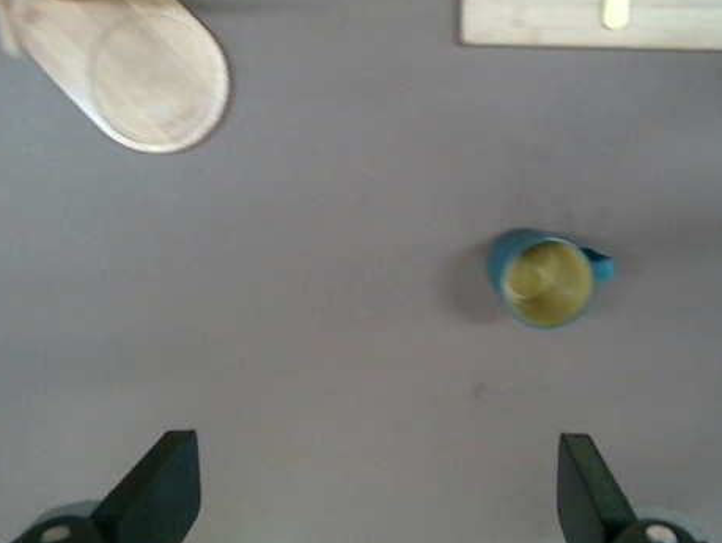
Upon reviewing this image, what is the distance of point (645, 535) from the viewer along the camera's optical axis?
0.345 ft

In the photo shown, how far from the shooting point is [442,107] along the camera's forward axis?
58.7 cm

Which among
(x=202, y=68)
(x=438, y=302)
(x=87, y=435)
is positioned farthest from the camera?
(x=87, y=435)

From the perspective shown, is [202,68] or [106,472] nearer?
[202,68]

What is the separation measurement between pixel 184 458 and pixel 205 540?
0.602 meters

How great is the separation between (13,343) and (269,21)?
41.3cm

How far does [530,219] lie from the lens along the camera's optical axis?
23.81 inches

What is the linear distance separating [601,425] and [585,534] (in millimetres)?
573

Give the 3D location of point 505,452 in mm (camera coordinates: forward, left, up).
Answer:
(654, -156, -194)

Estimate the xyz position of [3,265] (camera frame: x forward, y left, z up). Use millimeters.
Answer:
(634, 351, 7)

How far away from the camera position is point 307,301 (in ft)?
2.065

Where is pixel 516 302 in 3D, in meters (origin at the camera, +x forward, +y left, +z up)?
(0.553, -0.143, -0.029)

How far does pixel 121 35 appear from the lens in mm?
575

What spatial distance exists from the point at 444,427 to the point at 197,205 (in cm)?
34.1

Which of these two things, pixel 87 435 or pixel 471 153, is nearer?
pixel 471 153

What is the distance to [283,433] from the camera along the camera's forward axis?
2.162 ft

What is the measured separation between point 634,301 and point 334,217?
32.4 centimetres

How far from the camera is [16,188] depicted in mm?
618

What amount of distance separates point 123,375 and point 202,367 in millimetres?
81

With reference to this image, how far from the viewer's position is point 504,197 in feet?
1.973

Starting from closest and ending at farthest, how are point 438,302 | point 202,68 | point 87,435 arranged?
point 202,68 < point 438,302 < point 87,435

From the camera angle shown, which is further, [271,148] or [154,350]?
[154,350]

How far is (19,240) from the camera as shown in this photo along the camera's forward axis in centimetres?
62.8
